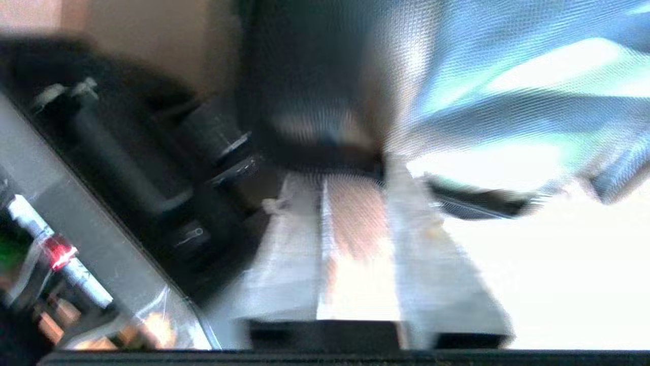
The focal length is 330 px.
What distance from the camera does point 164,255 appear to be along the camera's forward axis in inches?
8.49

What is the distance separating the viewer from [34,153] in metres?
0.208

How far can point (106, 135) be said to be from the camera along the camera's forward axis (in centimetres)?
22.4

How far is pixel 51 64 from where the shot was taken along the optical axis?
22.7 centimetres

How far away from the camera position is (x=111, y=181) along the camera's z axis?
0.719 ft

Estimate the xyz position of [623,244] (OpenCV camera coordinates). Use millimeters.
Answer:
(272, 55, 300)

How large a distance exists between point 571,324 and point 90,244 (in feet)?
1.471

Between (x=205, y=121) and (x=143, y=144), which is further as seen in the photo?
(x=205, y=121)

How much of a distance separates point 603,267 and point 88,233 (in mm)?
436

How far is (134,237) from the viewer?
0.210m

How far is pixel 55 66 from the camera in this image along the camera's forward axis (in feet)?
0.745

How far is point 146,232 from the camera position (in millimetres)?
218

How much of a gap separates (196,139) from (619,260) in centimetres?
41.1

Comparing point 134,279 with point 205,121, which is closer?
point 134,279

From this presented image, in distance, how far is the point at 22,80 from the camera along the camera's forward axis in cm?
21.6

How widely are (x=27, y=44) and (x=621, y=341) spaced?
580 mm

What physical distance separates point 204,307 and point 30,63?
0.205 metres

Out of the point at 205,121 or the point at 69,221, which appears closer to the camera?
the point at 69,221

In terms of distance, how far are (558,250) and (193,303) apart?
337 mm

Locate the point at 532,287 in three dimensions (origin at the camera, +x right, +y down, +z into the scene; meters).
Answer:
(0.218, 0.110, 0.347)

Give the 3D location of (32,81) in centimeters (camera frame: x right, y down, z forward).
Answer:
(-19.9, -6.9, 21.9)
